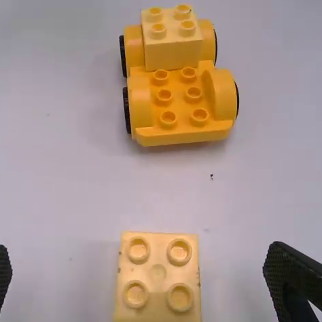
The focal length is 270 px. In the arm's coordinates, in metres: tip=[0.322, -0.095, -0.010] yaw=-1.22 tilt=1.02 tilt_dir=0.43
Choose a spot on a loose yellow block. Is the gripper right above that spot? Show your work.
Loose yellow block: pixel (157, 285)
Where the gripper would land: (140, 263)
Offset right in the image: about 0.006 m
Offset up in the image: about -0.007 m
Image right, in the arm's axes = (cos(yaw), sin(yaw)) = (cos(-1.22), sin(-1.22)) = (0.344, -0.939)
Image up, in the arm's axes = (-sin(yaw), cos(yaw)) = (0.939, 0.344)
Move = offset right * image right + offset up * image up = 0.006 * (0.344, -0.939) + (-0.007) * (0.939, 0.344) = (-0.005, -0.008) m
New position = tip + move = (0.322, -0.095) + (-0.005, -0.008) = (0.317, -0.103) m
Distance to move = sqrt((-0.005)^2 + (-0.008)^2) = 0.009 m
Lined up (within 0.02 m)? 0.009 < 0.02, so yes
